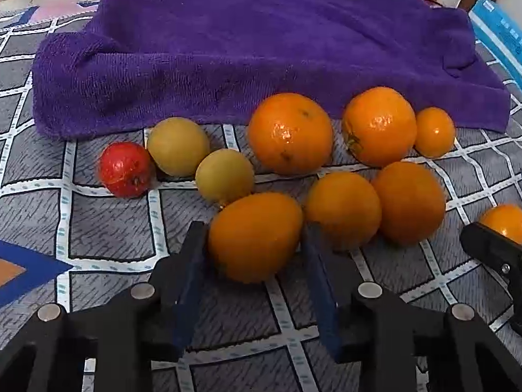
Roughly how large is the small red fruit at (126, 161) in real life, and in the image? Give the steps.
Actual span ~ 2.4 cm
Opposite edges: (126, 141), (126, 198)
Apparent span = 198 - 141 = 57 px
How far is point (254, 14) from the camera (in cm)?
25.6
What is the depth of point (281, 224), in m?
0.111
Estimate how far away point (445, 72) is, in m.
0.268
